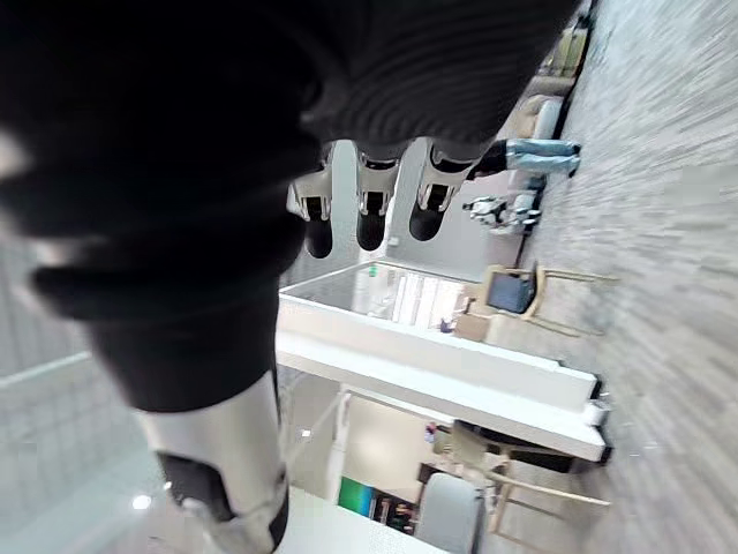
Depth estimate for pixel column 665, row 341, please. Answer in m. ~1.406 m.
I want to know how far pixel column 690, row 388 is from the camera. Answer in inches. ~47.1 in.
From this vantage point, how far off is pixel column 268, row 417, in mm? ~59 mm.
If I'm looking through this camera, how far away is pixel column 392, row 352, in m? ~2.004 m.
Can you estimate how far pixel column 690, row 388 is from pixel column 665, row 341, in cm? ~26.8 cm.
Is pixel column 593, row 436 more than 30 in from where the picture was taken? Yes.
